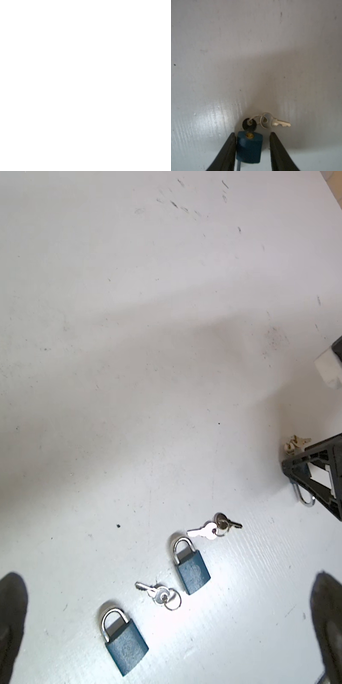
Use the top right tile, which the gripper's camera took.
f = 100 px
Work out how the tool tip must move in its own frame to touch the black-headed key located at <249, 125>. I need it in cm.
Left 0 cm; up 1 cm; forward 1 cm.
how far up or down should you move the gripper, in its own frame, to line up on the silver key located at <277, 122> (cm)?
Up 1 cm.
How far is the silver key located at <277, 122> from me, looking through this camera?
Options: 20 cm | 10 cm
10 cm
